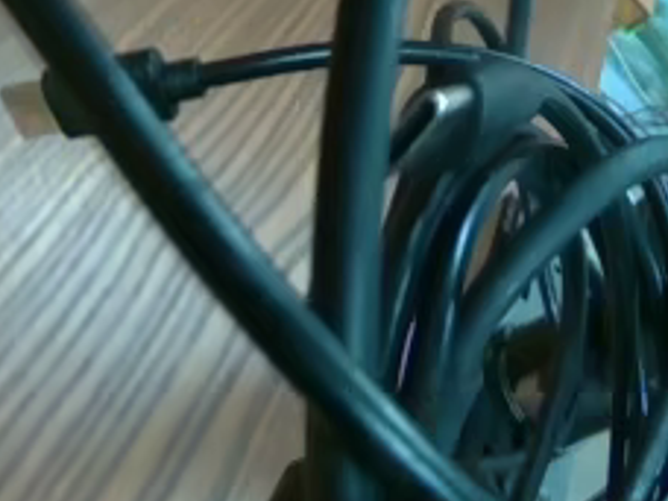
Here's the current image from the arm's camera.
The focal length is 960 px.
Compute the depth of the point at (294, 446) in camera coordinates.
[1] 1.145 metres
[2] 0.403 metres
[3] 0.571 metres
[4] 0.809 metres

2

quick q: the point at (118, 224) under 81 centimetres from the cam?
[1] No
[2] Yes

2

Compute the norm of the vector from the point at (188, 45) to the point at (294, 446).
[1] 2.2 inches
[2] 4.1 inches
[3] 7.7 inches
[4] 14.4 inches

3

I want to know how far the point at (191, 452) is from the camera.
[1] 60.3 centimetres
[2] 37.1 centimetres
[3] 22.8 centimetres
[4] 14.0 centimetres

2

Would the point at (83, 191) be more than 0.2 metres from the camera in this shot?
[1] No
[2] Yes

2

